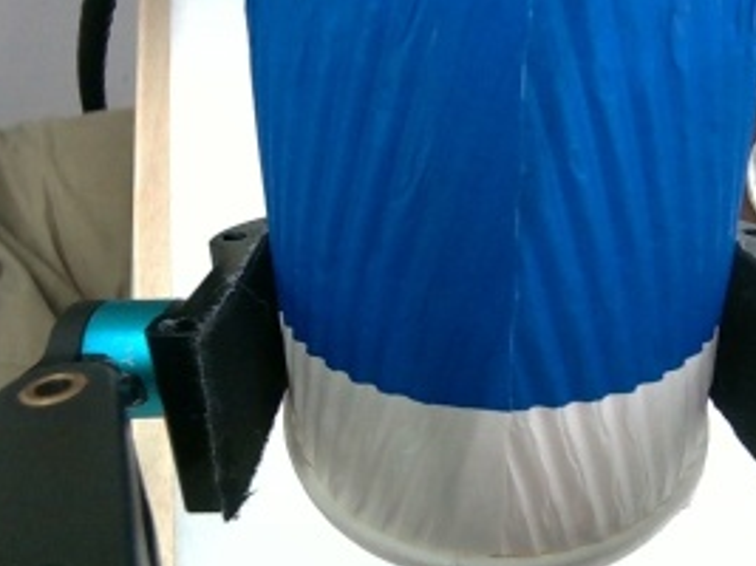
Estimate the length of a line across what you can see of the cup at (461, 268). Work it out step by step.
True span ≈ 6.1 cm
Edge pixels: (276, 268), (729, 268)
Apparent span = 729 - 276 = 453 px
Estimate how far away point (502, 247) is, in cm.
6.5
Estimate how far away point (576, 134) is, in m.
0.06
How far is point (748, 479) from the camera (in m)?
0.21
